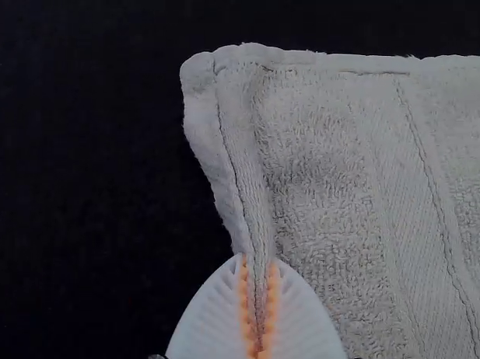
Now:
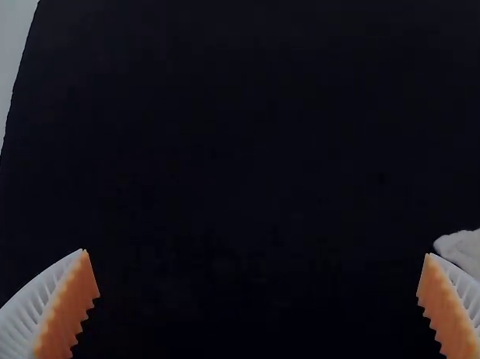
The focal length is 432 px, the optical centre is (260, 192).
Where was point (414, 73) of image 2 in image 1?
out of view
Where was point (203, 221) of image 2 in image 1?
out of view
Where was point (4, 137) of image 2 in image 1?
out of view
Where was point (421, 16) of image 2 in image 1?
out of view
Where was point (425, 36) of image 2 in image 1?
out of view
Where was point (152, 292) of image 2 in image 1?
out of view
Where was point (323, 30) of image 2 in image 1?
out of view
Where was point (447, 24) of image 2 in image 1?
out of view
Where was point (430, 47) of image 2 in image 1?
out of view
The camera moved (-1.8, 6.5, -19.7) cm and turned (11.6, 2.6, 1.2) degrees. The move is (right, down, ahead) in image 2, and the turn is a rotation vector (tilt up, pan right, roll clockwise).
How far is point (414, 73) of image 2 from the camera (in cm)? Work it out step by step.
In image 1: out of view, so can't triangulate
Depth ≈ 37.9 cm
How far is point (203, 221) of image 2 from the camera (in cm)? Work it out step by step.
In image 1: out of view, so can't triangulate
Depth ≈ 26.4 cm
